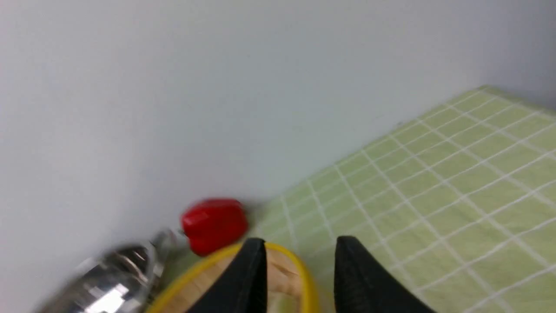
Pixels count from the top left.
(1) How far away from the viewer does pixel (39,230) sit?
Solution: about 598 mm
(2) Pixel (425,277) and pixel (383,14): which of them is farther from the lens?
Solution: pixel (383,14)
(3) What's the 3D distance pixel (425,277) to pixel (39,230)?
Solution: about 555 mm
